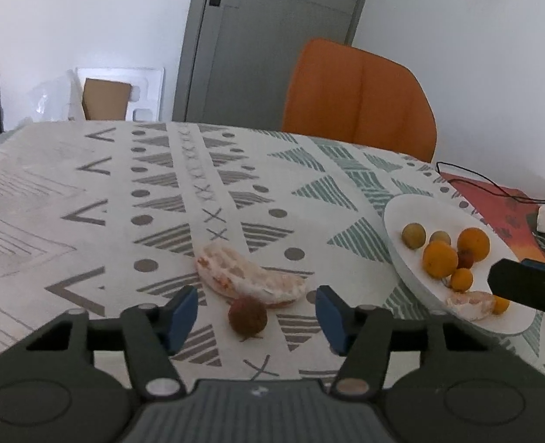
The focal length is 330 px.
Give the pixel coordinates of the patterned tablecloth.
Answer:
(87,203)

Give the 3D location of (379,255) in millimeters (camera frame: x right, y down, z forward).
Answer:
(105, 33, 306)

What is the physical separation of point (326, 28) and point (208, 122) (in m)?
0.816

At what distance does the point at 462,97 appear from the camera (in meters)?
0.956

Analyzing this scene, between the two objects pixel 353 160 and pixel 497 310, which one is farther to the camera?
pixel 353 160

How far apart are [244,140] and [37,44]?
146.8 centimetres

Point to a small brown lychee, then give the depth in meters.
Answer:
(247, 315), 0.202 meters

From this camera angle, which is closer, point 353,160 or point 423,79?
point 353,160

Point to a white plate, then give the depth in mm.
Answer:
(405, 211), 337 mm

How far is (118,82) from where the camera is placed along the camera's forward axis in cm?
132.3

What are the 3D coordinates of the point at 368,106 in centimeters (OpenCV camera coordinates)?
(25.7, -30.0, 79.2)

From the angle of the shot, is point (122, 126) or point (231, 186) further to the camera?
point (122, 126)

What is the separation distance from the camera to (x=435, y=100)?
3.556ft

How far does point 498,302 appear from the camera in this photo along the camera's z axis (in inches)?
10.28

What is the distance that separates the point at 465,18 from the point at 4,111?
2.173 meters

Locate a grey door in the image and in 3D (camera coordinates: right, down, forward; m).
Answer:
[274, 20], at (0.019, -0.998, 1.393)

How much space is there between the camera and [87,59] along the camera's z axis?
4.049 ft

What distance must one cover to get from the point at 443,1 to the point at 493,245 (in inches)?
46.00

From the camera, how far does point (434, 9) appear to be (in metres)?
0.994

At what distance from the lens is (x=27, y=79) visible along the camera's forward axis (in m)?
1.161

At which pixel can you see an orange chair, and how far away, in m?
[357, 98], 0.774 m

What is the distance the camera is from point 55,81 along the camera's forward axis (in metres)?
1.120
